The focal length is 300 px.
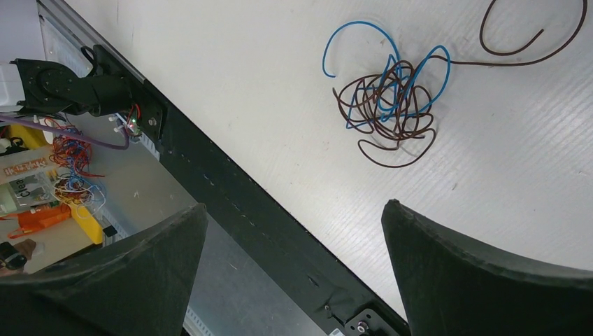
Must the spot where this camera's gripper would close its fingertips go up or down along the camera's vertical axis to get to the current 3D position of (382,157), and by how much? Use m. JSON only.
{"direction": "up", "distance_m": 0.031}

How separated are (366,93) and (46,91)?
17.23 inches

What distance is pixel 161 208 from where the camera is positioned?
0.613 metres

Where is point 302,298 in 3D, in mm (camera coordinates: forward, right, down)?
(450, 8, 191)

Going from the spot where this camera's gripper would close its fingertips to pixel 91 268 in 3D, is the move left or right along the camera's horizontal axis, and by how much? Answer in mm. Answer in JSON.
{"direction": "left", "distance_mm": 48}

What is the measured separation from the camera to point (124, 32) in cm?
47.3

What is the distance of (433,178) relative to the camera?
27.8 centimetres

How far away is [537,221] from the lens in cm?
24.2

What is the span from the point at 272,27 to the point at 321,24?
6.0cm

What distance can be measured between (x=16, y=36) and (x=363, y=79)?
765 mm

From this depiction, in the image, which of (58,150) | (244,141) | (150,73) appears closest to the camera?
(244,141)

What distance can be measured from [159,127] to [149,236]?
17.80 inches

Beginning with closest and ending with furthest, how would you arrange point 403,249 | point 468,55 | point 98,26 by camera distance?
point 403,249, point 468,55, point 98,26

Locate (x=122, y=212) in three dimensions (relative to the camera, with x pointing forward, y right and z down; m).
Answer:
(0.746, -0.435, 0.104)

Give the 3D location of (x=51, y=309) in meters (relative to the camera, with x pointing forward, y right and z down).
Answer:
(0.055, -0.045, 0.026)

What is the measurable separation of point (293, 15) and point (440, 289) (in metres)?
0.288

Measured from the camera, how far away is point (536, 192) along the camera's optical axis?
0.236 metres

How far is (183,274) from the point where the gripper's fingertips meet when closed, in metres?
0.058

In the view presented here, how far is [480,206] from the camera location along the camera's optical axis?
263 millimetres

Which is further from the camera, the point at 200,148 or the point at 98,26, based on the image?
the point at 98,26

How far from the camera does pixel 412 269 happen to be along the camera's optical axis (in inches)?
4.36

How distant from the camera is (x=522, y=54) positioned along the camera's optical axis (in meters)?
0.212

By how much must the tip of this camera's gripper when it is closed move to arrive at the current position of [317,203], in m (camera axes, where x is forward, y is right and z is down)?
(0.220, 0.026, 0.022)

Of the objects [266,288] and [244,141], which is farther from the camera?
[266,288]

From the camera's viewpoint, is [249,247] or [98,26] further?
[98,26]

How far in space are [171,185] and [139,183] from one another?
0.124 metres

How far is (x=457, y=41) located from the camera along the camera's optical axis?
9.10 inches
